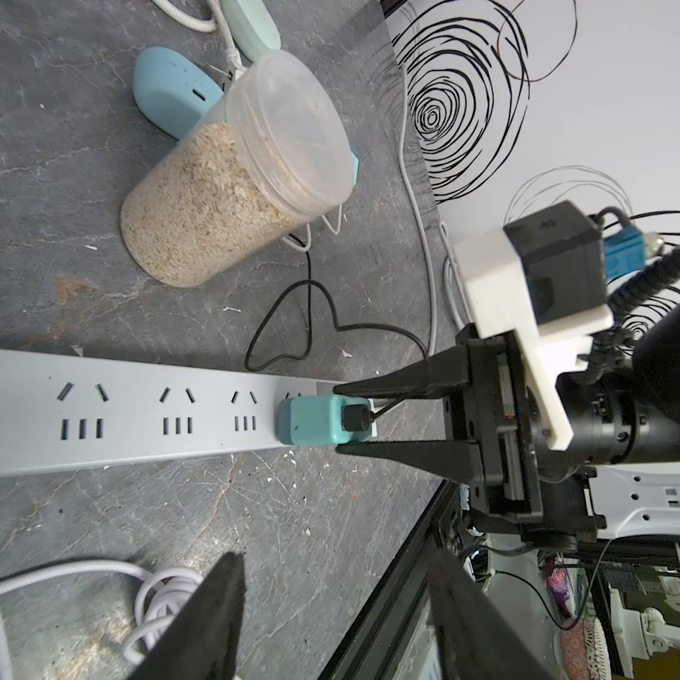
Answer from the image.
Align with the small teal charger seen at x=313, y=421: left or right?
left
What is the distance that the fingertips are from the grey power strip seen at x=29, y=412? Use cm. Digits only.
14.3
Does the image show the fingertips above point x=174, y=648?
yes
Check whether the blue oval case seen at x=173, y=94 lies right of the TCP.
no
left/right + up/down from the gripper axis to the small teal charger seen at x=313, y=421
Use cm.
1.4 left, then 5.7 down
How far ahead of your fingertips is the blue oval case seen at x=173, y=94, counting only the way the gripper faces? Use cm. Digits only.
20.7
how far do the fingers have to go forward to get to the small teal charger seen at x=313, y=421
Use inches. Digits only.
4.9
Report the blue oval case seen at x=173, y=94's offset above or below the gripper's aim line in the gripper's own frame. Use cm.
11.0 up
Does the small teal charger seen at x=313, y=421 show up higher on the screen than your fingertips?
yes
